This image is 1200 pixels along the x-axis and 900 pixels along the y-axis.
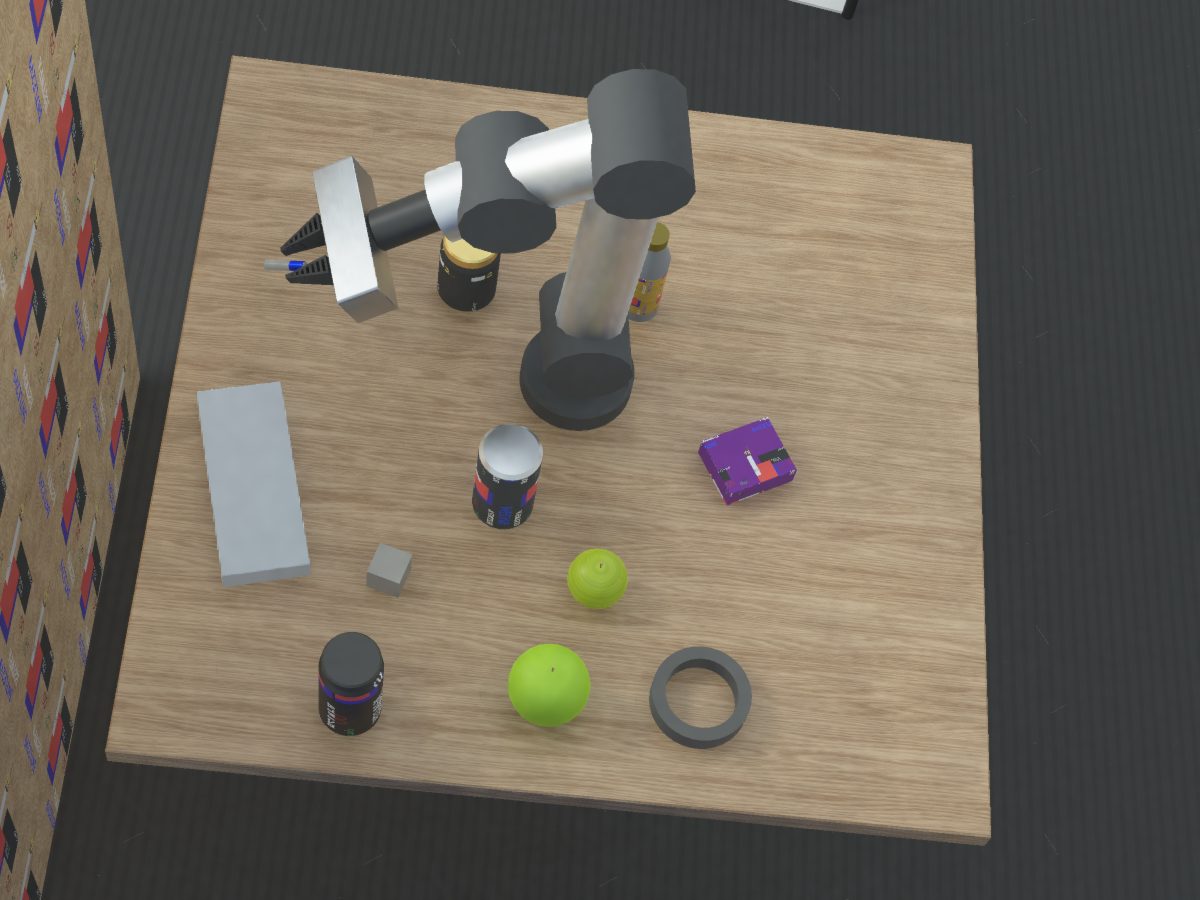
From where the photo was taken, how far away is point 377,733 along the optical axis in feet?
7.132

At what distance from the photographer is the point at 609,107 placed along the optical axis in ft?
6.501

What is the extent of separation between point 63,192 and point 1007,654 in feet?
5.060

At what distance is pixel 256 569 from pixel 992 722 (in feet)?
4.425

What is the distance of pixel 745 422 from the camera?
2.395 metres

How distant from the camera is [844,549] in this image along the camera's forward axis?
233.4 cm

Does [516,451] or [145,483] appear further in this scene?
[145,483]

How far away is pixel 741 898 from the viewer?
298.4cm

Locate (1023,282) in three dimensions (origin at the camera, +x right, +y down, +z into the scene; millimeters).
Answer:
(694, -275, 3533)

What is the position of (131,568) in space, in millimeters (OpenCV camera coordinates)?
(-677, 171, 3114)

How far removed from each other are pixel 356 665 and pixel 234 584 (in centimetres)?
22.7

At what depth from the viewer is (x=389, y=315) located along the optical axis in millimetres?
2409

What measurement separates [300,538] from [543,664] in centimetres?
29.5

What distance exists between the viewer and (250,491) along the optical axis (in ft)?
7.396

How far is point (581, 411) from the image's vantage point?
92.03 inches

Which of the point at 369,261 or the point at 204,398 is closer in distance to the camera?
the point at 369,261

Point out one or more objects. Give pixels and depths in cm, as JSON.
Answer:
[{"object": "jar", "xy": [466, 275], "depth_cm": 235.0}, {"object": "battery", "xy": [283, 265], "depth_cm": 214.7}]

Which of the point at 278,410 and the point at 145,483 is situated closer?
the point at 278,410
